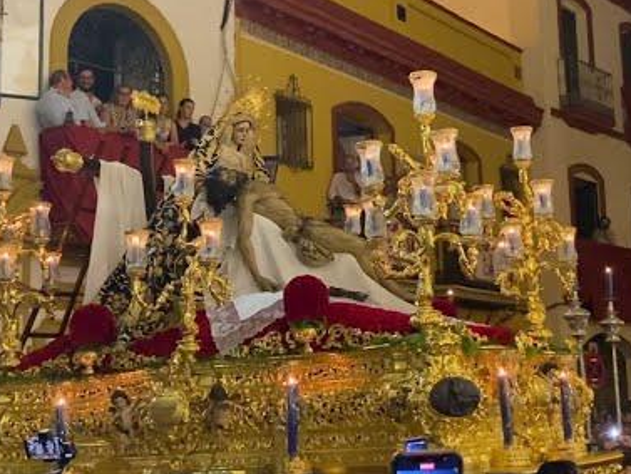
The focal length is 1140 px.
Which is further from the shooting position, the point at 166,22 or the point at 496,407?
the point at 166,22

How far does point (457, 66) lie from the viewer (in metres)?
9.44

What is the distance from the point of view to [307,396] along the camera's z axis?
490 centimetres

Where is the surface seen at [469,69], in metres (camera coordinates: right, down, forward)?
(1.28, -1.39, 9.46)

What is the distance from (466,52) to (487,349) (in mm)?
5314

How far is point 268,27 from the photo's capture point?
9.17 meters

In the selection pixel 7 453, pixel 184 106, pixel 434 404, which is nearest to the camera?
pixel 434 404

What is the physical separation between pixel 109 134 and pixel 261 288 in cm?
243

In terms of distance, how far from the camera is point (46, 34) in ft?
25.6

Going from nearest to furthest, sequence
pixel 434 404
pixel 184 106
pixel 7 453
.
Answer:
pixel 434 404
pixel 7 453
pixel 184 106

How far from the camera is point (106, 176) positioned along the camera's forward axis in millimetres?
6755

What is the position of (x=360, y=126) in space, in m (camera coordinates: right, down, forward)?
(0.39, -0.94, 9.77)

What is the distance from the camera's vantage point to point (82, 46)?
27.4 feet

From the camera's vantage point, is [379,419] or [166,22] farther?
[166,22]

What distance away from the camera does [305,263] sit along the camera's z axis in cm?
603

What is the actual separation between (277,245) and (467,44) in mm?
4386

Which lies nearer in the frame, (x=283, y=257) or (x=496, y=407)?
(x=496, y=407)

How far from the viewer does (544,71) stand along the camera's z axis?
9.39m

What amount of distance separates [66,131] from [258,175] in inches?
68.4

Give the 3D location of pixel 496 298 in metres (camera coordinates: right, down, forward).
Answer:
(1.34, 0.46, 8.43)

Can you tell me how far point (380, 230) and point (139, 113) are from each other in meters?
3.19

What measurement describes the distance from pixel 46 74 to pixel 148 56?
1.13 m

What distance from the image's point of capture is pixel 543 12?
9613 millimetres
